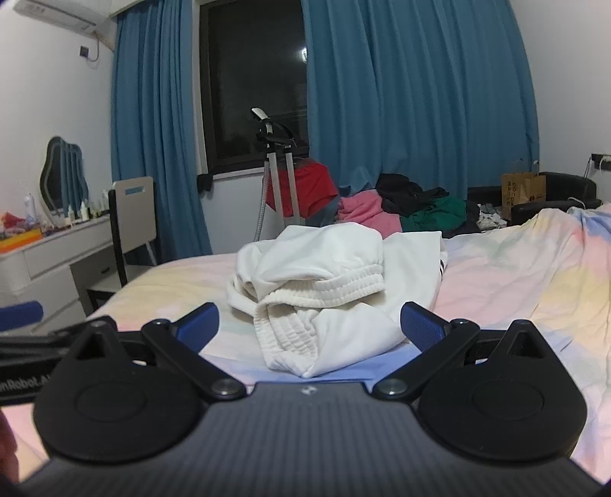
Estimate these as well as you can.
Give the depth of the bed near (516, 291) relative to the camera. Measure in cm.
42.7 centimetres
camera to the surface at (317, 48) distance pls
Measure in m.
1.509 metres
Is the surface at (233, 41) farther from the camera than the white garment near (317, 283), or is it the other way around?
The surface at (233, 41)
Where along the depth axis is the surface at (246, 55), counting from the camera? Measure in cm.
173.0 centimetres
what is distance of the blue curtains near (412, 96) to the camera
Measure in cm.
157.1 centimetres
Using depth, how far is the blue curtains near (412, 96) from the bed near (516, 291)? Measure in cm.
155.2 centimetres
